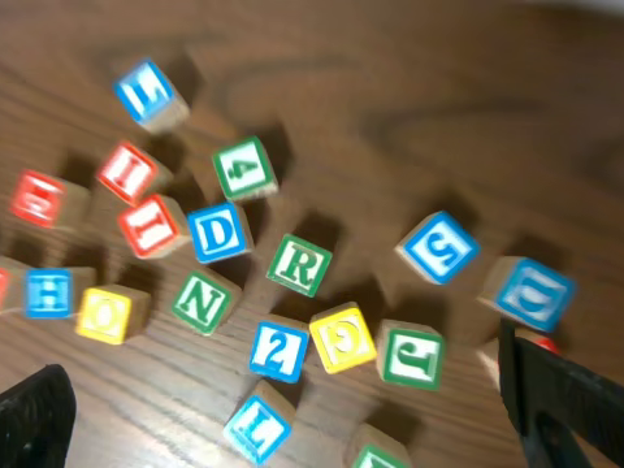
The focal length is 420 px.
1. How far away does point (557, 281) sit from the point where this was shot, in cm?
23.8
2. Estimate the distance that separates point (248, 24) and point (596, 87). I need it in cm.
22.1
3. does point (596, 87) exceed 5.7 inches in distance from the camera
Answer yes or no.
yes
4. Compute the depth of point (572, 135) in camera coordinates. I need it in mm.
270
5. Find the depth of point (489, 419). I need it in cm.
26.6
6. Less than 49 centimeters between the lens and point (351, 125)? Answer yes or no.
yes
